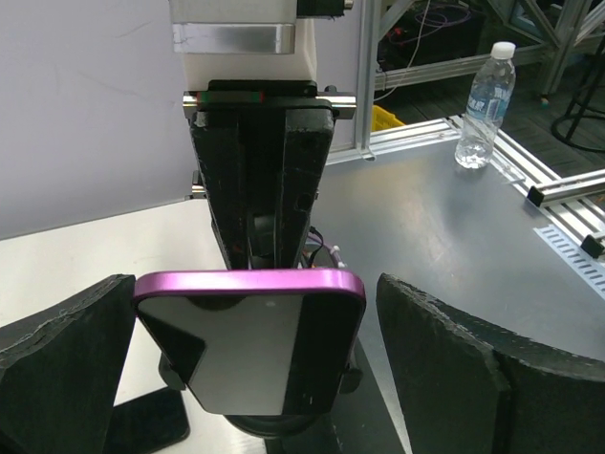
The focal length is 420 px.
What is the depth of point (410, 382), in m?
0.115
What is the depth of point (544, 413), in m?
0.061
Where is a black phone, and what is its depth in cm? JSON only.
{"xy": [150, 420], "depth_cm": 50.5}
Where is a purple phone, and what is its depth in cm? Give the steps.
Pixel: (251, 330)
Opposite edges: (157, 344), (353, 341)
Apparent span = sqrt((353 - 157)**2 + (344 - 341)**2) = 196 px
Real span ~ 7.1 cm
Depth = focal length * real span / apparent span = 420 * 7.1 / 196 = 15.2 cm
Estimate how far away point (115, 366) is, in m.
0.129
